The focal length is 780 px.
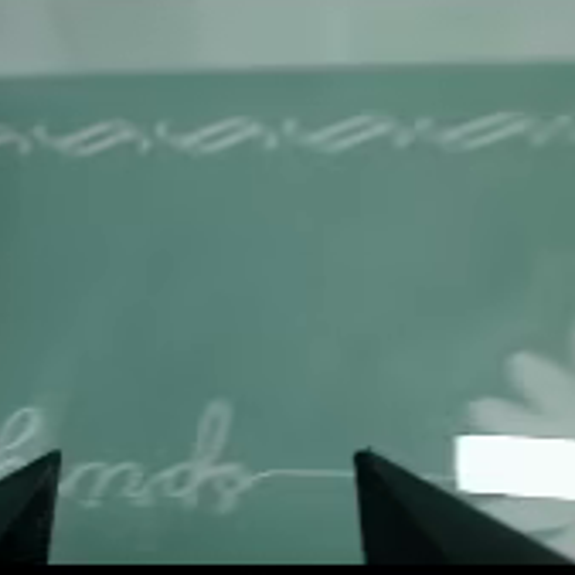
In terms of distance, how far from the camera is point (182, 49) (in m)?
0.221

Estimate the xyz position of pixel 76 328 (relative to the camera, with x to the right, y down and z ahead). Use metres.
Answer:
(-0.070, 0.013, 0.253)

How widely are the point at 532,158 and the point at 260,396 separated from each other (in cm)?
10.8

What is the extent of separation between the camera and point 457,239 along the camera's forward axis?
235mm

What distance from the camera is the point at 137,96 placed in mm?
225

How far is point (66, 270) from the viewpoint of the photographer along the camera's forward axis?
24.5cm

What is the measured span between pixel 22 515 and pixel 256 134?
4.96 inches

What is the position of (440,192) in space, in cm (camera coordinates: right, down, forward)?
(4.4, -2.7, 23.2)

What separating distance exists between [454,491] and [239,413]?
7.5cm

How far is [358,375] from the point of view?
0.821 ft

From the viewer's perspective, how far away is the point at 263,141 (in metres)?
0.229

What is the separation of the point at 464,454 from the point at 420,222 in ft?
0.258

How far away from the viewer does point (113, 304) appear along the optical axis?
0.249 metres

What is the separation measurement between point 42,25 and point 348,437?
0.158 metres

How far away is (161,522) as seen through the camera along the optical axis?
278 millimetres

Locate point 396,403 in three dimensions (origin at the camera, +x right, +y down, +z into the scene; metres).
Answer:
(0.034, 0.037, 0.252)

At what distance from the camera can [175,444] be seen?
265 mm

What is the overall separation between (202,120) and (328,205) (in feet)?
0.146
